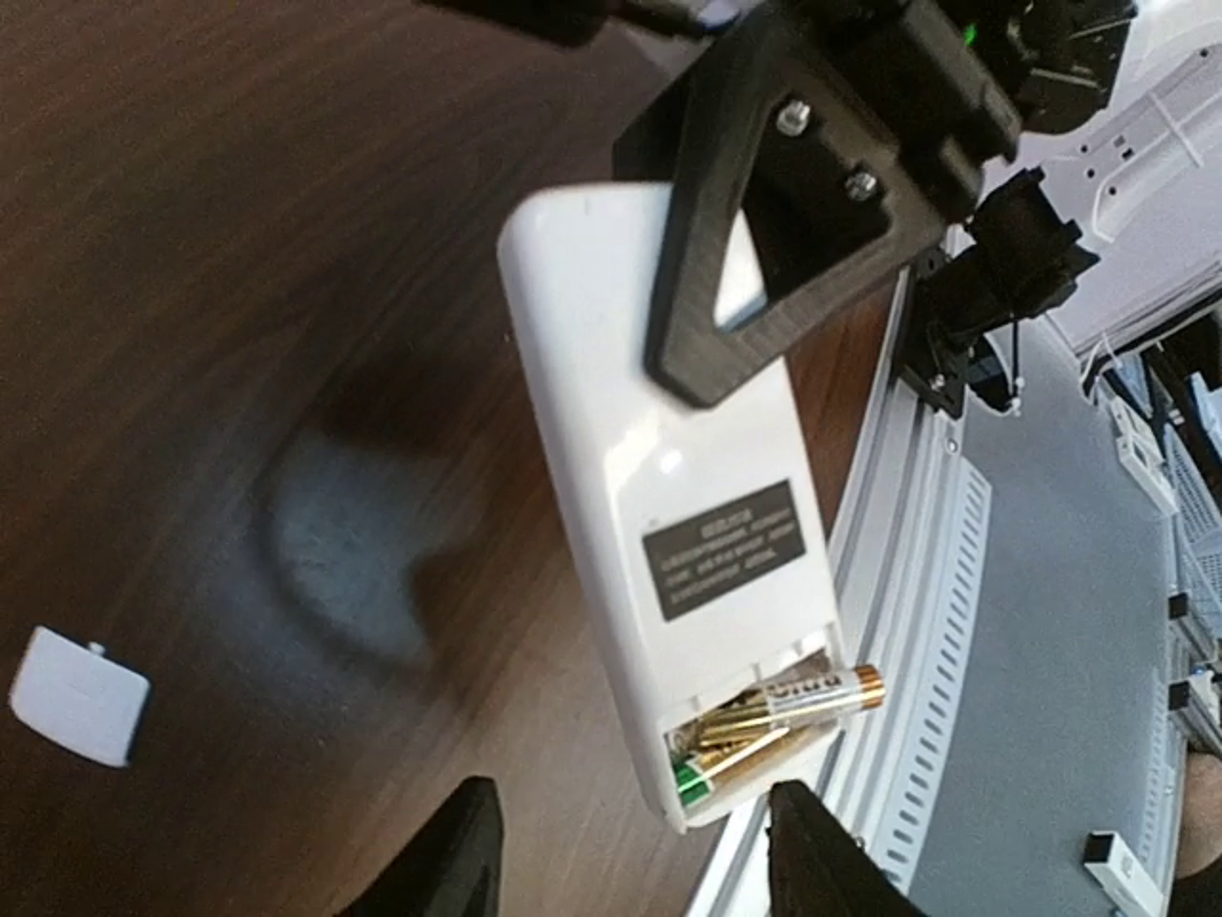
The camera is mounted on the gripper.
Q: Depth of the black rectangular label near (736, 543) from the viewer?
1. 7 centimetres
2. 2 centimetres
3. 4 centimetres
4. 12 centimetres
A: 4
